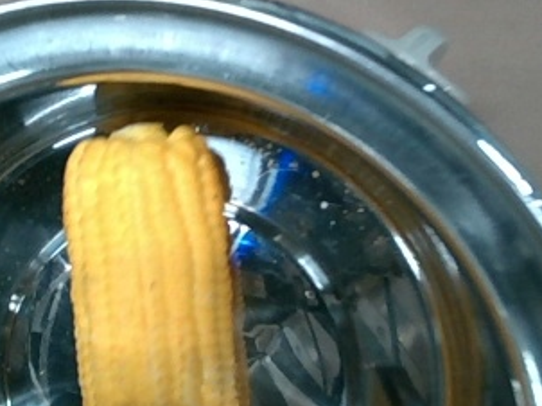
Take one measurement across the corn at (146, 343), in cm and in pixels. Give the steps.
Real span ≈ 4.5 cm
Edges: (78, 350), (239, 335)
Span in pixels = √((239 − 78)² + (350 − 335)²) = 162 px
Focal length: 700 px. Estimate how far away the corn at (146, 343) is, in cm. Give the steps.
Depth = focal length × real span ÷ span in pixels = 700 × 4.5 ÷ 162 = 19.4 cm
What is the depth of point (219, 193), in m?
0.197
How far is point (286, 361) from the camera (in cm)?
25.5
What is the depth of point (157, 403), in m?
0.190
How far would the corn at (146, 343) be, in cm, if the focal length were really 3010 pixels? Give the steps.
Depth = focal length × real span ÷ span in pixels = 3010 × 4.5 ÷ 162 = 83.6 cm
